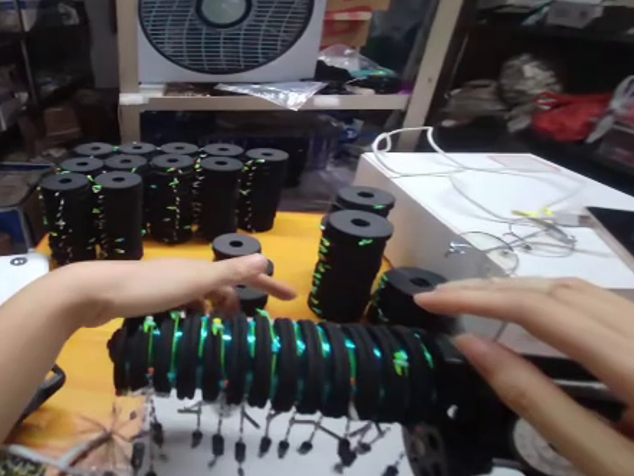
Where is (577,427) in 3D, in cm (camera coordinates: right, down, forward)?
(7.7, 7.9, 21.5)

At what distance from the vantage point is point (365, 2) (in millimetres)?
853

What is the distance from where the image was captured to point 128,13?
54.3 centimetres

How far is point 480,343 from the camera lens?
0.234m

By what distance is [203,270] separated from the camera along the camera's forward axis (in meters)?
0.264

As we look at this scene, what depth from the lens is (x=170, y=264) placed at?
0.838ft

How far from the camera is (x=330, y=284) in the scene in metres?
0.513

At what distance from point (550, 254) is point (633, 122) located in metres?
1.279

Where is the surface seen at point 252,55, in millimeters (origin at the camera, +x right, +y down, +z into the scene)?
(-89, -389, 711)

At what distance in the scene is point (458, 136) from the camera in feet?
6.970

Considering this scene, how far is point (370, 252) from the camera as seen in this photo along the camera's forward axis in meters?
0.474

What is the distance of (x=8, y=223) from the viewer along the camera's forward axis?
1160 millimetres

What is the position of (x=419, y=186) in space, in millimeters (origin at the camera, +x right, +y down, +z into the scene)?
(111, -83, 607)
